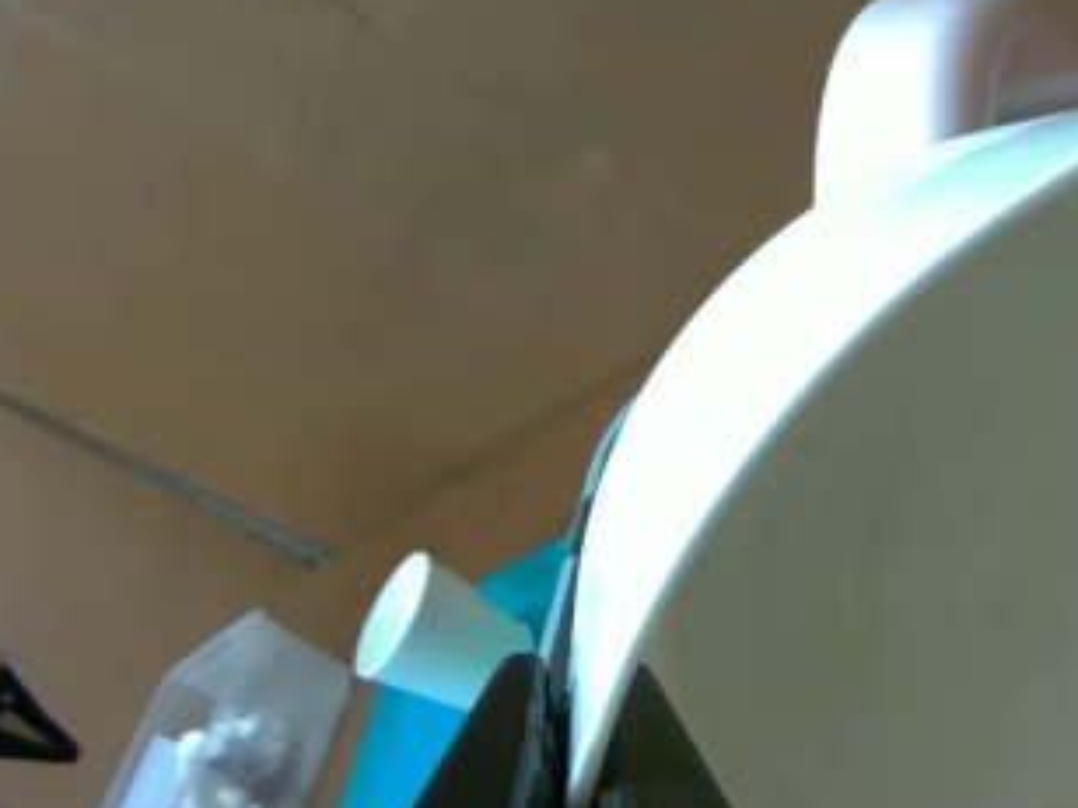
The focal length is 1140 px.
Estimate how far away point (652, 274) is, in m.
0.69
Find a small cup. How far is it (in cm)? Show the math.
Pixel: (435, 641)
Edge pixels: (408, 691), (474, 592)
Size in the image = √((474 - 408)² + (691 - 592)²) = 119 px
Physical size ≈ 6.5 cm
Distance = focal length · physical size / size in the image = 1140 · 6.5 / 119 = 62.3 cm
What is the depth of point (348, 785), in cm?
81.9
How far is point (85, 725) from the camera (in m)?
1.15
